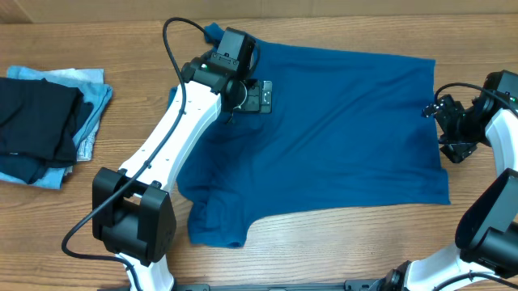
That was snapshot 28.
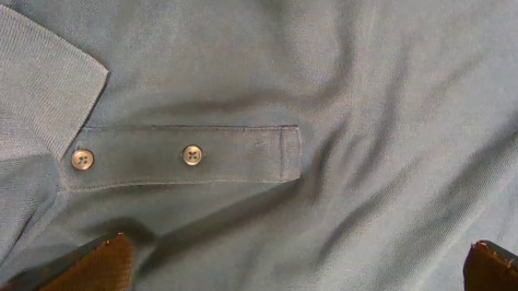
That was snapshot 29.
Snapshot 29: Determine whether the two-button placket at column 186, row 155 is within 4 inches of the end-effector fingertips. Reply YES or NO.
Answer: NO.
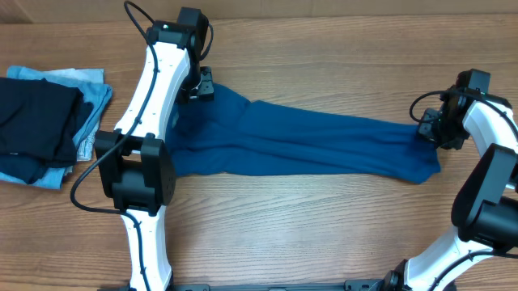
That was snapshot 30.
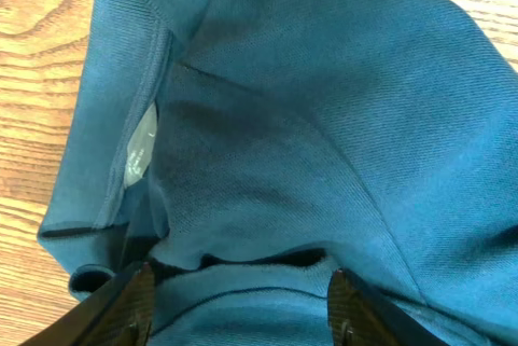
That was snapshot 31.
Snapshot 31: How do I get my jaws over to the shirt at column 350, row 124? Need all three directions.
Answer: Measured from the fingertips in the gripper frame, the shirt at column 350, row 124 lies 1.8 inches to the right, 0.7 inches up and 2.8 inches forward.
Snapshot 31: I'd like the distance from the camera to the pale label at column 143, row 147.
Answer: The pale label at column 143, row 147 has a depth from the camera of 7.1 inches.
